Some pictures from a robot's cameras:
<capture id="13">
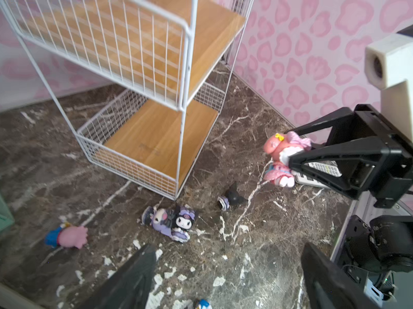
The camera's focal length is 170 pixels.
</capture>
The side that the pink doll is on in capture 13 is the right.
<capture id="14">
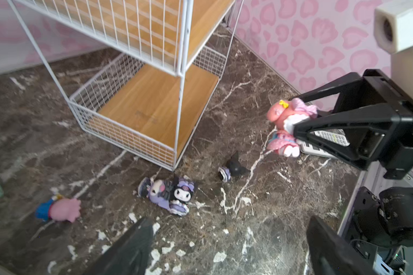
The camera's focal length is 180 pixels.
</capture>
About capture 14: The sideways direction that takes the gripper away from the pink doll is left.
